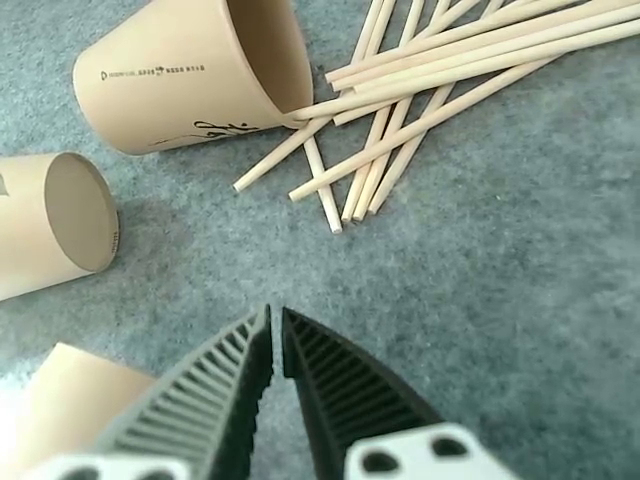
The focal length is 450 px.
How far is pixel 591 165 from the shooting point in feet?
0.486

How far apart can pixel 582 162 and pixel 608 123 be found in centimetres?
1.7

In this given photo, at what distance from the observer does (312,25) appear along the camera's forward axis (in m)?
0.197

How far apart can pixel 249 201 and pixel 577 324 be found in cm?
11.6

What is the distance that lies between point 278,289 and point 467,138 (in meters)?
0.085

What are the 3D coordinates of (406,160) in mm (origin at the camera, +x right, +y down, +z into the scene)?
(34, -26, 161)

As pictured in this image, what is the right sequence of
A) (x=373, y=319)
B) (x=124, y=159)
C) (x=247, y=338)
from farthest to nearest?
(x=124, y=159) → (x=373, y=319) → (x=247, y=338)

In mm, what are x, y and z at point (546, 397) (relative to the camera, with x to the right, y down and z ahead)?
(66, 46, 129)

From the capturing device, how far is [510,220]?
148mm

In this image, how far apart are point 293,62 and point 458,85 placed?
0.065 metres

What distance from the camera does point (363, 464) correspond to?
0.235 ft

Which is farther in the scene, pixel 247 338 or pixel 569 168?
pixel 569 168

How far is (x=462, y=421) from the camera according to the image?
0.430ft

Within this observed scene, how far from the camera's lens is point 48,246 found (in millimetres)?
143

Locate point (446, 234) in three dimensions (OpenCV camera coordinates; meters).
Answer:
(0.045, 0.000, 0.151)

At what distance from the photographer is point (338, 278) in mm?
155

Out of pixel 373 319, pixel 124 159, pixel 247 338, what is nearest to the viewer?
pixel 247 338

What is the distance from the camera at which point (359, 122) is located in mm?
177

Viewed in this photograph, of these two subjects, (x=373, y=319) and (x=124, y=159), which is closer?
(x=373, y=319)

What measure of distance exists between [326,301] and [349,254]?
0.018 m

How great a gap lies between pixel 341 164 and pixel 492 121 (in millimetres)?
55

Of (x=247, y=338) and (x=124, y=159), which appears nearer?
(x=247, y=338)

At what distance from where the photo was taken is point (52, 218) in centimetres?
14.2
